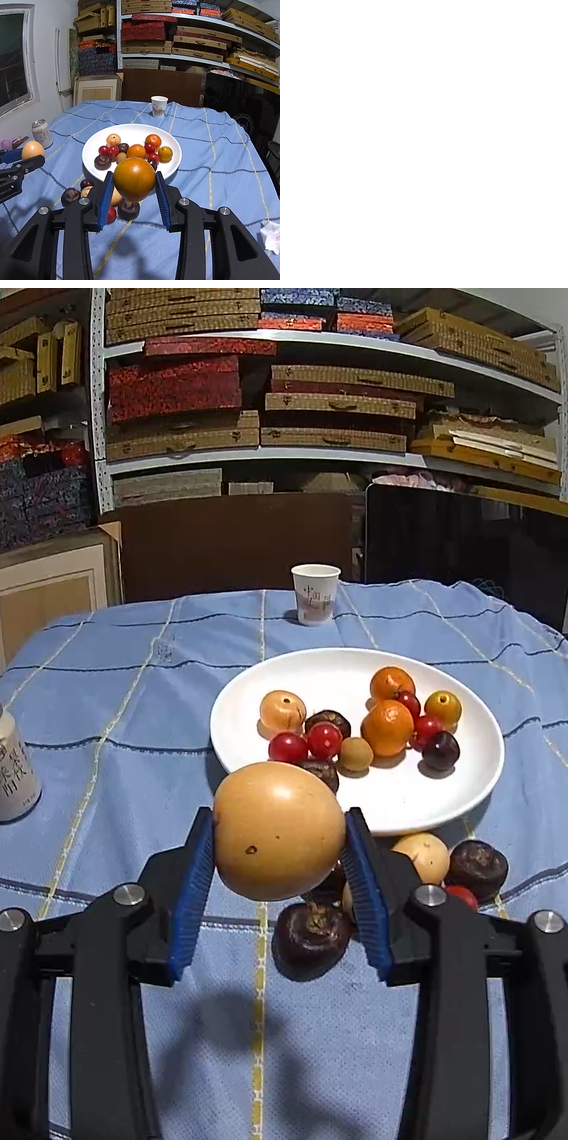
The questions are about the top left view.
Q1. Any idea how wide the orange fruit at (x=134, y=181) is, in centimetres?
A1. Approx. 3.5 centimetres

Q2. Tell me the distance between the camera and the orange fruit at (x=134, y=181). Measure in centimetres.
A2. Approx. 10.4 centimetres

